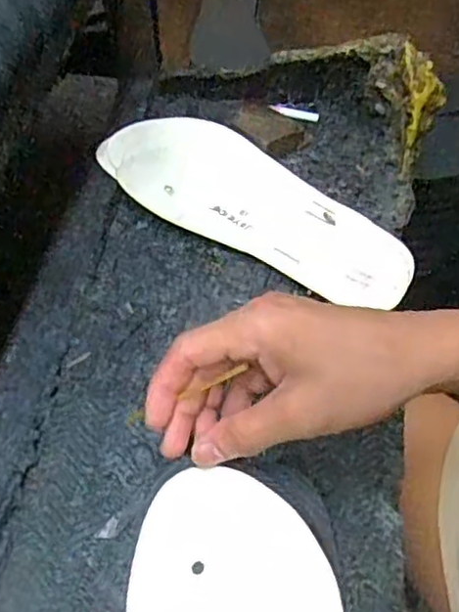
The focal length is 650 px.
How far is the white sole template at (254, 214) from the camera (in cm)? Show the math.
Endpoints: (112, 134), (412, 283)
Real size ~ 29.4 cm
Apparent size = sqrt((412 - 112)**2 + (283 - 134)**2) = 335 px
Distance from the camera = focal length * real size / apparent size = 650 * 29.4 / 335 = 57.0 cm
